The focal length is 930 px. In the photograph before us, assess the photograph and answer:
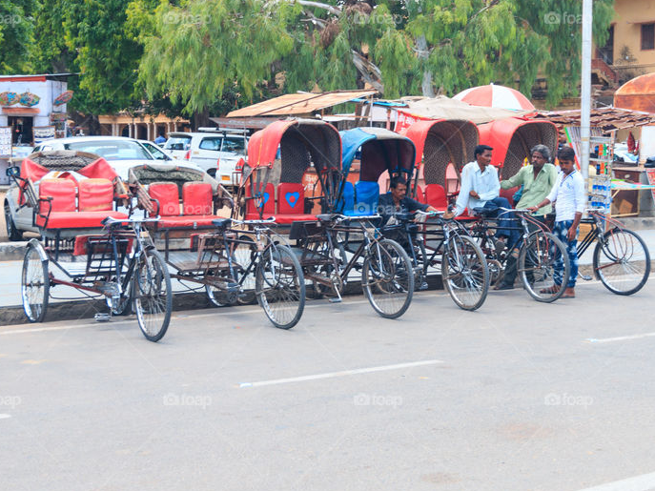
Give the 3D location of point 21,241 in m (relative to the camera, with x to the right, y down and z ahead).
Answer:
(-4.91, -0.06, 15.07)

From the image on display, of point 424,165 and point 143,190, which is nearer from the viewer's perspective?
point 143,190

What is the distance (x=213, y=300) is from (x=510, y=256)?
3.65m

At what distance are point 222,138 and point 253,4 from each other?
4.07 meters

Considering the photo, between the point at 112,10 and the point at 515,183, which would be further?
the point at 112,10

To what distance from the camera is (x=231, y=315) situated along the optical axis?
9.95 metres

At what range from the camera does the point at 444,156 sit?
15.1m

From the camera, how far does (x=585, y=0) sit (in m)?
17.3

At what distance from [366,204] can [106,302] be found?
145 inches

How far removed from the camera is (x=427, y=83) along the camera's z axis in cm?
2790

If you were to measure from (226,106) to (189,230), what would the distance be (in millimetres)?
28393

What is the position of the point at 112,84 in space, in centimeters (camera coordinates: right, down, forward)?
(-845, -636, 3680)

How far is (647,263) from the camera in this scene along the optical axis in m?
10.7

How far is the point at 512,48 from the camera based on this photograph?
27.6 metres

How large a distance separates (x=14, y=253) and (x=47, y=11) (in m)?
27.0

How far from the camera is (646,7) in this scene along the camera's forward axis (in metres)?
37.3

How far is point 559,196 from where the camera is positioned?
1073cm

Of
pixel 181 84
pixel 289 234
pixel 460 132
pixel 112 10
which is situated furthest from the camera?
pixel 112 10

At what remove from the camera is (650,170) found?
20.4 metres

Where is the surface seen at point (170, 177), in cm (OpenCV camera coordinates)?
(-183, -79, 1085)

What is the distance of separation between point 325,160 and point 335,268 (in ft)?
8.83

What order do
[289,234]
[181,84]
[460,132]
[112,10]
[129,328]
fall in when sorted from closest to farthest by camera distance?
[129,328], [289,234], [460,132], [181,84], [112,10]

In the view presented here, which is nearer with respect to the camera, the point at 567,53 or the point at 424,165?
the point at 424,165
